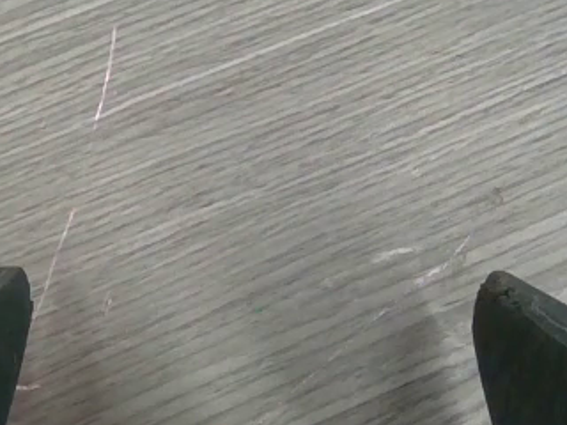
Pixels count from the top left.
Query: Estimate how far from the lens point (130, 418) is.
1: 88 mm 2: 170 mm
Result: 2
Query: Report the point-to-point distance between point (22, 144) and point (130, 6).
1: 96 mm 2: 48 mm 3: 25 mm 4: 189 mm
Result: 2
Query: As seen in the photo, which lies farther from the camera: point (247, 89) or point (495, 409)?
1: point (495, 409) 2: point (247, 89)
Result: 2
